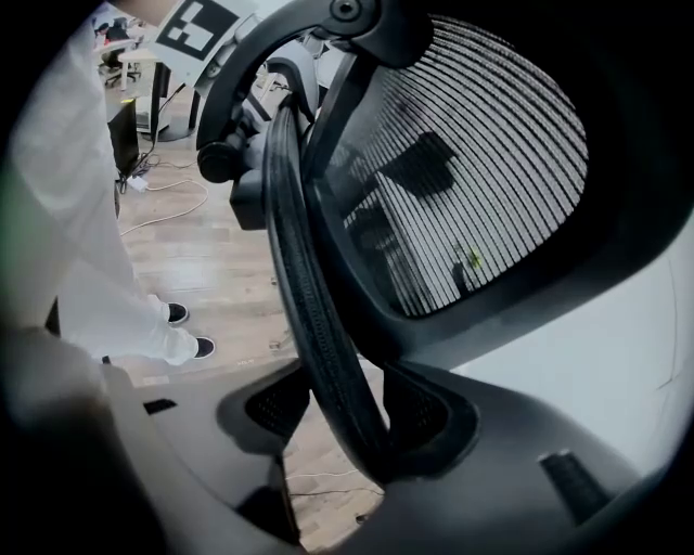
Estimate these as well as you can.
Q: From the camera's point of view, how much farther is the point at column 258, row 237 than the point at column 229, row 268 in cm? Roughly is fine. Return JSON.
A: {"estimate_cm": 20}
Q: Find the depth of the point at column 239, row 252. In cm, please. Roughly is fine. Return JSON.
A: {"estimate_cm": 95}
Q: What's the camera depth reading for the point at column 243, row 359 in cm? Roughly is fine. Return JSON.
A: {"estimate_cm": 75}
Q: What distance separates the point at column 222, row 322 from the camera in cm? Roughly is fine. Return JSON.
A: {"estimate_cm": 75}
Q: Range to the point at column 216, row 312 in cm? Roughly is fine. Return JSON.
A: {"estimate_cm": 75}
